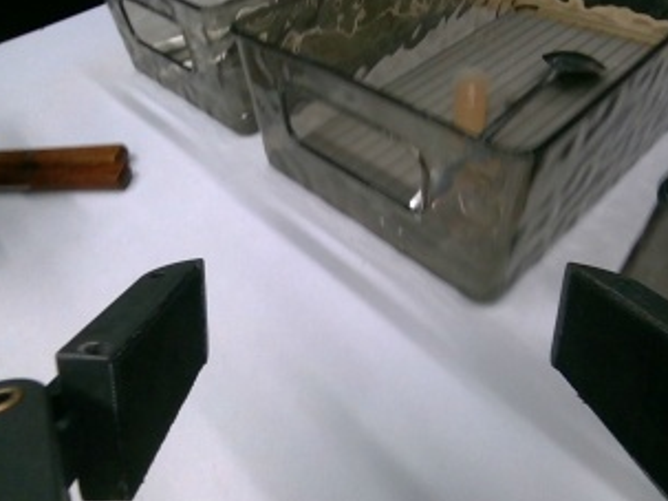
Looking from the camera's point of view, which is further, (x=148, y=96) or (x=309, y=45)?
(x=148, y=96)

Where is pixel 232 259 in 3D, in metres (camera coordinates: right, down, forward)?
(-0.048, 0.004, 0.225)

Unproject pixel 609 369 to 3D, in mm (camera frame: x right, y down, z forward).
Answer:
(47, 21, 82)

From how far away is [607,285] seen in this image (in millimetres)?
84

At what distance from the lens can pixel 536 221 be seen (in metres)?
0.175

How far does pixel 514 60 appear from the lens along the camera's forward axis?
1.035 ft

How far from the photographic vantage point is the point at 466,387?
17.1 cm

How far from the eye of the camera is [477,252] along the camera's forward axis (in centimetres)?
17.7

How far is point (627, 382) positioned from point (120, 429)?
0.078 metres

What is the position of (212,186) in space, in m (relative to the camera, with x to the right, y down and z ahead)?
(-0.066, -0.035, 0.262)

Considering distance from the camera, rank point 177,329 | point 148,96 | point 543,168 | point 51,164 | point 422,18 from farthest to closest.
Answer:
1. point 148,96
2. point 422,18
3. point 51,164
4. point 543,168
5. point 177,329

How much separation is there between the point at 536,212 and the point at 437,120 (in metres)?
0.051

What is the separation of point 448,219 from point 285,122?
9.5 centimetres

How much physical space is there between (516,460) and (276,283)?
0.378 feet

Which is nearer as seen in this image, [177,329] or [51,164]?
[177,329]

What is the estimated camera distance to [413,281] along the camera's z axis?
0.671 feet

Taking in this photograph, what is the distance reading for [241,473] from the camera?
0.160 meters

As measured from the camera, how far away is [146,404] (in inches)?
2.79

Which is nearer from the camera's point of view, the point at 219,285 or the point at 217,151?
the point at 219,285

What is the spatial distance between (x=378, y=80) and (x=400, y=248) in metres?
0.143

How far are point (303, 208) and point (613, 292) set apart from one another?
17.5 centimetres

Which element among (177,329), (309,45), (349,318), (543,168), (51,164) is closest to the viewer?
(177,329)

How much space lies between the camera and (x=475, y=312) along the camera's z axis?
7.51 inches
